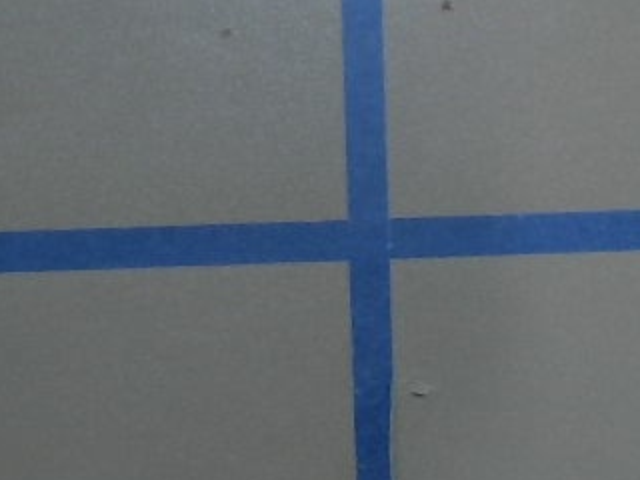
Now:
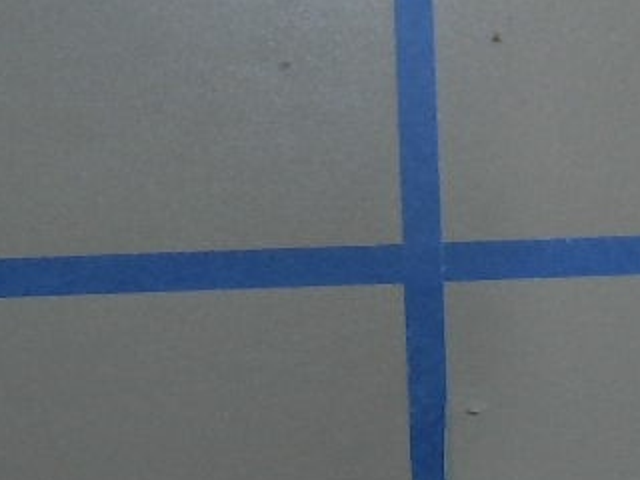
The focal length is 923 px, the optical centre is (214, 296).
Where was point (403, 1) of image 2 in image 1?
out of view
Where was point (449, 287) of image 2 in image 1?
[395, 264]
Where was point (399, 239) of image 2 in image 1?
[344, 214]
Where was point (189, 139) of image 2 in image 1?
[125, 109]
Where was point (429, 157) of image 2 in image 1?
[376, 129]
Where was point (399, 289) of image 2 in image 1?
[343, 266]
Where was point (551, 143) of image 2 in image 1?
[503, 115]
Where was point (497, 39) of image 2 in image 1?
[447, 6]
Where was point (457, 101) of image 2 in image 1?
[405, 70]
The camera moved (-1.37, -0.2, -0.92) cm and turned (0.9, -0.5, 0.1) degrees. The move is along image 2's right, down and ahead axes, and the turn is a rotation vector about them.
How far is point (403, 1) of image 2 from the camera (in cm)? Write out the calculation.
Match in image 1: out of view, so can't triangulate
Depth by eye ≈ 24.2 cm
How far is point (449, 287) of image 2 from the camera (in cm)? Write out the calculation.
Match in image 1: (395, 264)
Lens distortion: small
Without the rotation = (395, 264) rotated by (-0.9, 0.5, -0.1) degrees = (403, 278)
Parallax in x = 403 - 449 = -46 px
Pixels from centre = 403 - 214 = 189 px
Depth = (focal length · move right - pixels from centre · move ahead) / parallax = (923 · (-1.37) - 189 · (-0.92)) / (-46) = (-1264.51 - (-173.88)) / (-46) = -1090.63 / (-46) = 23.7 cm
